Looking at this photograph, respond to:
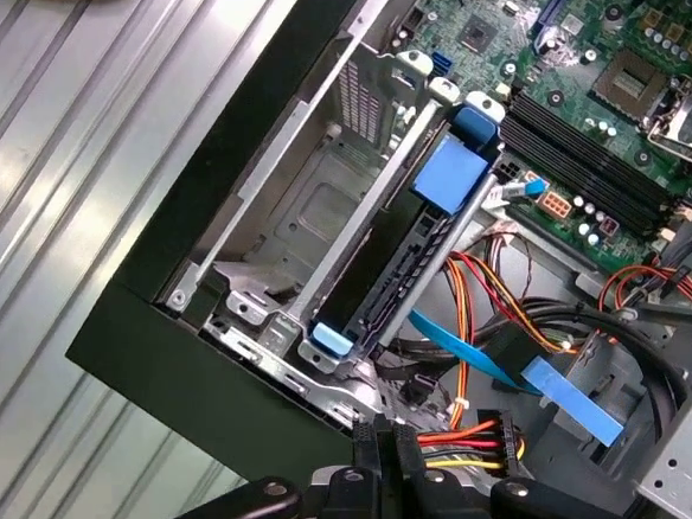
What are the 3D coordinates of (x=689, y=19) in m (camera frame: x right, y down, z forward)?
(0.243, -0.170, 0.324)

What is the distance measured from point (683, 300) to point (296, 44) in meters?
0.28

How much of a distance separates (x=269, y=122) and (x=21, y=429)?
0.33m

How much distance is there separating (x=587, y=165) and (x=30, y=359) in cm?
43.1

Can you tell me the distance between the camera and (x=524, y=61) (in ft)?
1.08

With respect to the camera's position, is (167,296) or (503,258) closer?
(167,296)

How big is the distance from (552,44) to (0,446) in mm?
495

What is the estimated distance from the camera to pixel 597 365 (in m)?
0.28

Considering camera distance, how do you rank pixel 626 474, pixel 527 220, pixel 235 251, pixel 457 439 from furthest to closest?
pixel 527 220 > pixel 235 251 > pixel 626 474 > pixel 457 439

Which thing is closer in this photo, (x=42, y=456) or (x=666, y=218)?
(x=666, y=218)

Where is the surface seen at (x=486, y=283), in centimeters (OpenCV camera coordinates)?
(8.5, 1.5, 28.2)

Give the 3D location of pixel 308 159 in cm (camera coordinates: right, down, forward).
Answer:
(-2.7, -7.3, 34.6)

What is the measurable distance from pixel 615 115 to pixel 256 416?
0.32m

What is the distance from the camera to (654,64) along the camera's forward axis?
0.32 meters

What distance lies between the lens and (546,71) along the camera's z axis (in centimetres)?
32.8

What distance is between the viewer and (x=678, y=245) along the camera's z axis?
0.33 meters

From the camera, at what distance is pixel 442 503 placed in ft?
0.30

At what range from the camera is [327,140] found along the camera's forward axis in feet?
1.14

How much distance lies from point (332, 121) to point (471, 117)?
166 millimetres

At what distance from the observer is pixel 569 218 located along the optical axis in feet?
1.07

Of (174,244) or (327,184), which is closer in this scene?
(174,244)

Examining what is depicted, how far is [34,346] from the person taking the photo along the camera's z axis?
354 mm

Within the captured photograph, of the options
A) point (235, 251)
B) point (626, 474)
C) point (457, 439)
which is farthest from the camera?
point (235, 251)
